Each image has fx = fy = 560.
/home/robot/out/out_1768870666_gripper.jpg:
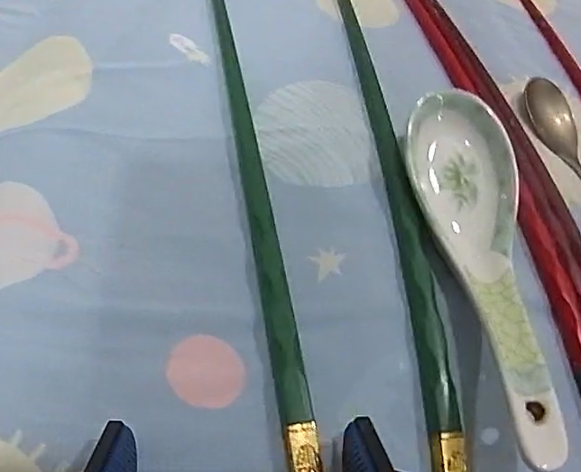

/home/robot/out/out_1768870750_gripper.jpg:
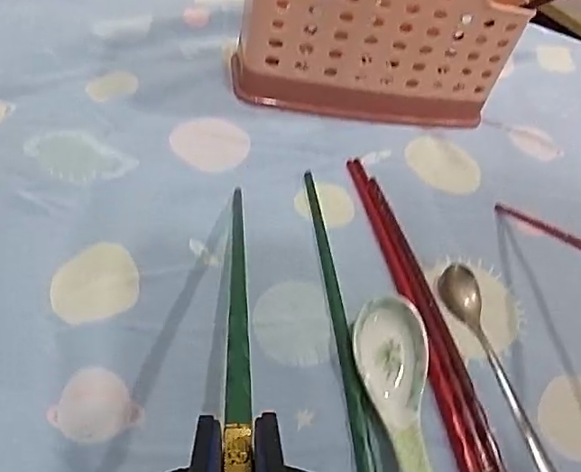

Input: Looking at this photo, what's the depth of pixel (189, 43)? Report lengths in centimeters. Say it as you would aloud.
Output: Thirty-nine centimetres.
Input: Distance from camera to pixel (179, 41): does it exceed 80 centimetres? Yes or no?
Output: No.
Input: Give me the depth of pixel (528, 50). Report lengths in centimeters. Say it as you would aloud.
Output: Forty-nine centimetres.
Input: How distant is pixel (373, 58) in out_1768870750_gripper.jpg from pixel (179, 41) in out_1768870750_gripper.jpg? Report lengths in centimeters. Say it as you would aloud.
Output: Fourteen centimetres.
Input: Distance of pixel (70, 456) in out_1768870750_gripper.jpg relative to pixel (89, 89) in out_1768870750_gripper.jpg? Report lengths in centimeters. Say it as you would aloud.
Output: Twenty-four centimetres.
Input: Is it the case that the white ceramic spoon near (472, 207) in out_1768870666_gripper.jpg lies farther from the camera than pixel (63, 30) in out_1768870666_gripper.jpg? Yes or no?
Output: No.
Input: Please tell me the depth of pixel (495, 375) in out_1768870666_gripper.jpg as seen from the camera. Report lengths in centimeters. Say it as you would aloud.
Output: Fourteen centimetres.
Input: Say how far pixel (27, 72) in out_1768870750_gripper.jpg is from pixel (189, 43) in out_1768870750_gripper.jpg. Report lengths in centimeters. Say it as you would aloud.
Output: Twelve centimetres.
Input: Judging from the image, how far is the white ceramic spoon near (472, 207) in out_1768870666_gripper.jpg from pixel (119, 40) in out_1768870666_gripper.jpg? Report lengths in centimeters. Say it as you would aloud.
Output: Fourteen centimetres.
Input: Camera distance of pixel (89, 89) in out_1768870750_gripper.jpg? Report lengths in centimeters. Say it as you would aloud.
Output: Thirty-four centimetres.
